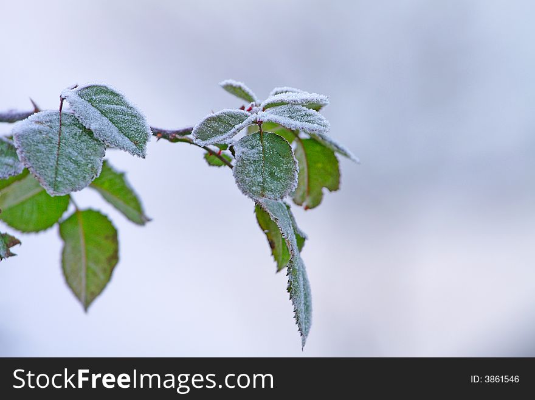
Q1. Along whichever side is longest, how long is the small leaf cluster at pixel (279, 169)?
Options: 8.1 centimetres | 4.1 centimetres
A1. 8.1 centimetres

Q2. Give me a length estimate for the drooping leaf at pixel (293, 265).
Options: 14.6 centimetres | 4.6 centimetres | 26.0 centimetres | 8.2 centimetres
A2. 4.6 centimetres

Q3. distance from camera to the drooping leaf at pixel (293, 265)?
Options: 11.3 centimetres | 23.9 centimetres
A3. 23.9 centimetres

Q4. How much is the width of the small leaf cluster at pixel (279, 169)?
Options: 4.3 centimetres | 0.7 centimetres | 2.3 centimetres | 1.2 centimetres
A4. 4.3 centimetres

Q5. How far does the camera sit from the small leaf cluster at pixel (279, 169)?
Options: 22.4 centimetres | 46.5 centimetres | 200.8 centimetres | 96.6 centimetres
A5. 22.4 centimetres

